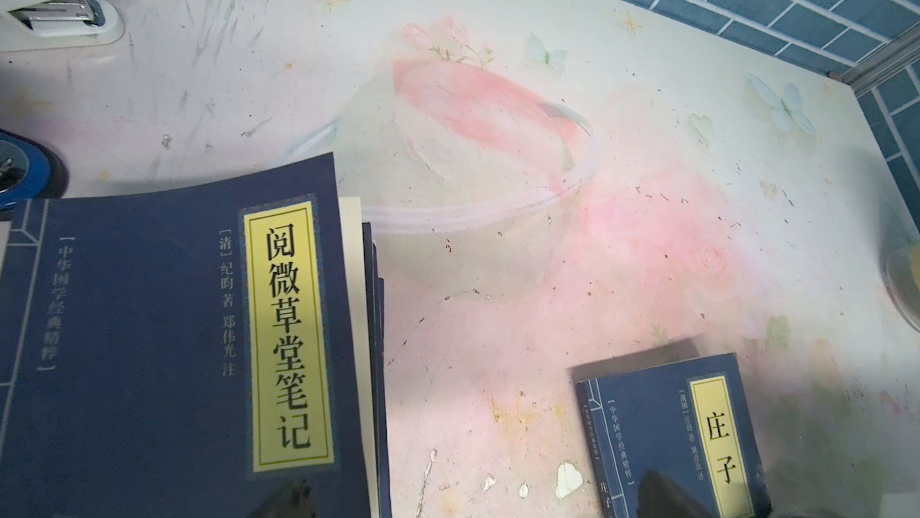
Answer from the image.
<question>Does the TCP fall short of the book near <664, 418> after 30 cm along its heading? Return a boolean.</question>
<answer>False</answer>
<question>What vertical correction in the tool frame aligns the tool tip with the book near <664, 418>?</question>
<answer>Down: 10.0 cm</answer>
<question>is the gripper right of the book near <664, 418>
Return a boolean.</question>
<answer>False</answer>
